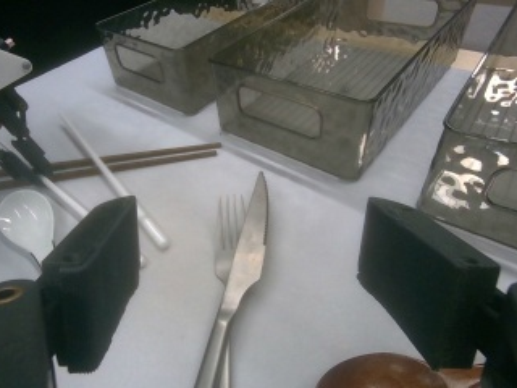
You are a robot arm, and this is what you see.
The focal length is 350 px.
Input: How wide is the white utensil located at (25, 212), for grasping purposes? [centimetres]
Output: Approximately 4.2 cm.
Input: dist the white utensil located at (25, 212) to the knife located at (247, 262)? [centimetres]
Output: Approximately 19.5 cm.
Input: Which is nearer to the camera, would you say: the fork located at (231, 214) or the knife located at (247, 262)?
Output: The knife.
